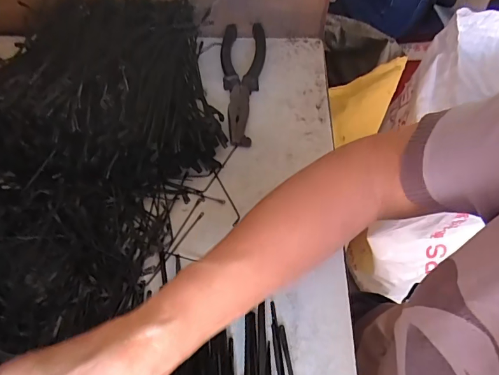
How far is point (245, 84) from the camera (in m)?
0.45
